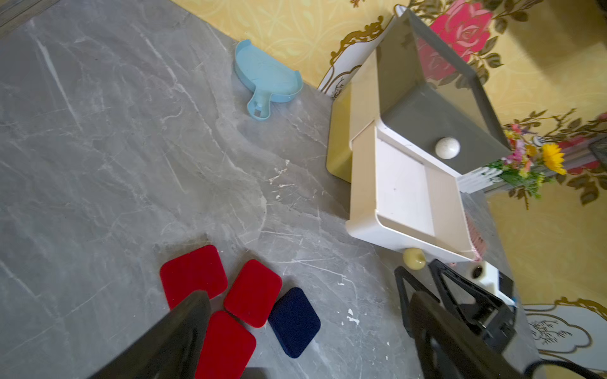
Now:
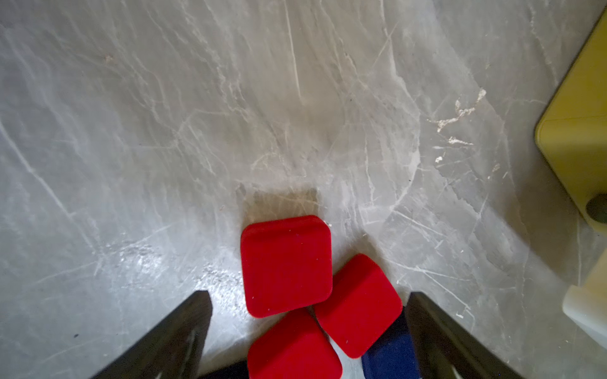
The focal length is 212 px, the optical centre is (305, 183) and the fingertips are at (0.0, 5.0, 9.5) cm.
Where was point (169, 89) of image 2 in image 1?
[104, 208]
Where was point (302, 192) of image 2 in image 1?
[197, 237]
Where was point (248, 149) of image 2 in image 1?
[156, 224]
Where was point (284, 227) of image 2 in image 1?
[186, 255]
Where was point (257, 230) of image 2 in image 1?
[169, 262]
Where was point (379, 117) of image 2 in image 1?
[233, 187]
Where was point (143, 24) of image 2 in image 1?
[88, 184]
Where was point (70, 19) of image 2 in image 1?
[46, 192]
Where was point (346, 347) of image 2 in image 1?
[250, 320]
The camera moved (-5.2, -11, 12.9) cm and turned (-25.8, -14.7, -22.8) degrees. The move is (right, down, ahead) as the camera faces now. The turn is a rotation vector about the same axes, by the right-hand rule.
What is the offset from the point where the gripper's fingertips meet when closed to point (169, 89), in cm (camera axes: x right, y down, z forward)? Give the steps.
Same point in image 1: (104, 208)
Lens distortion: small, but non-square pixels can throw off triangulation
Depth by eye ≈ 12.2 cm
Right of the camera ≈ -7.8 cm
Down from the camera ≈ -5.1 cm
Offset = (right, down, depth) − fingertips = (-7.8, -5.1, 12.2) − (0.0, 5.0, 9.5) = (-7.8, -10.1, 2.7) cm
Between the fingers? no
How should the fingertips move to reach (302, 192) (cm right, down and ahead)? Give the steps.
Same point in image 1: (197, 237)
Lens distortion: small
With the camera's turn undone = (197, 237) rotated by (25.8, 14.7, 22.8) degrees = (263, 108)
Parallax in y = 108 − 192 = -84 px
Pixels from centre = 108 − 183 = -75 px
Depth = (focal length × move down − pixels from centre × move ahead) / parallax = (212 × (-11) − (-75) × 12.9) / (-84) = (-2332 − (-967.5)) / (-84) = -1364.5 / (-84) = 16.2 cm
Right of the camera = (x − centre x) × depth / focal length = (302 − 305) × 16.2 / 212 = -0.2 cm
Down from the camera = (y − centre y) × depth / focal length = (192 − 183) × 16.2 / 212 = 0.7 cm
Offset = (right, down, depth) − fingertips = (-0.2, 0.7, 16.2) − (0.0, 5.0, 9.5) = (-0.2, -4.3, 6.7) cm
Between the fingers? no
